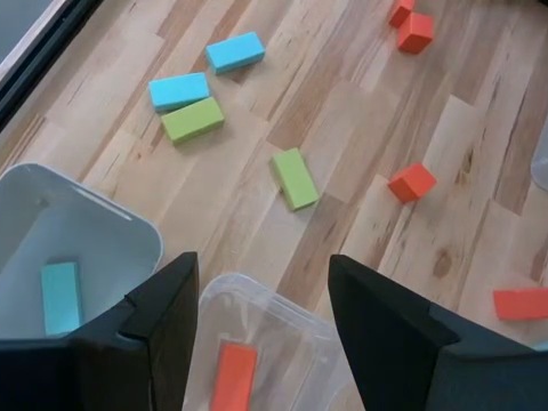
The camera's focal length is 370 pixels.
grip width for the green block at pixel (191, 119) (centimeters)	3.3
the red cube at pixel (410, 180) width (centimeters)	4.2
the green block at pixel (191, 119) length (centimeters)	6.4
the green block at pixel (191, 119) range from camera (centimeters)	38.5
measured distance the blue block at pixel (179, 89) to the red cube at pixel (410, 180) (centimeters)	26.1
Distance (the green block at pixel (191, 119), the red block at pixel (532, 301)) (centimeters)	40.1
